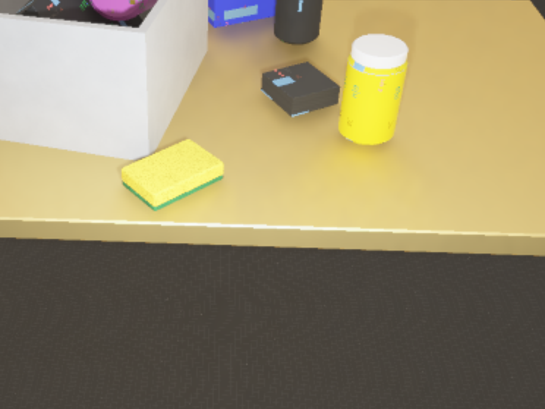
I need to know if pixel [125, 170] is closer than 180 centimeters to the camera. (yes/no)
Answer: yes
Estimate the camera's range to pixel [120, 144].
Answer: Estimated at 91.2 centimeters.
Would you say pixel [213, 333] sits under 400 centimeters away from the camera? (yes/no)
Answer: yes
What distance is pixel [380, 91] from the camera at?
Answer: Around 92.8 centimeters.
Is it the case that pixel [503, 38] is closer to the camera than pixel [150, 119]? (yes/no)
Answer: no
